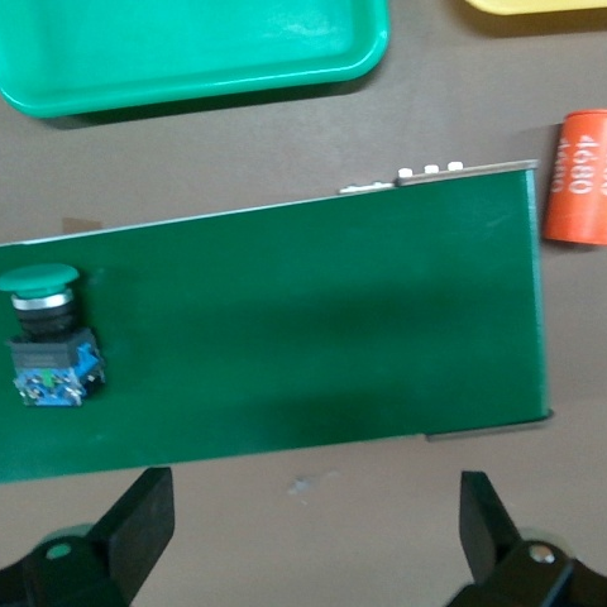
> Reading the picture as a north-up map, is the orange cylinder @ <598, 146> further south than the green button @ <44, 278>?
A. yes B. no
B
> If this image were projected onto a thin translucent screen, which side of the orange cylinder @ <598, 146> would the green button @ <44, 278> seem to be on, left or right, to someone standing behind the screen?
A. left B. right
B
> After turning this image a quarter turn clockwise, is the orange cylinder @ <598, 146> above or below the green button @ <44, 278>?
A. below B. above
A
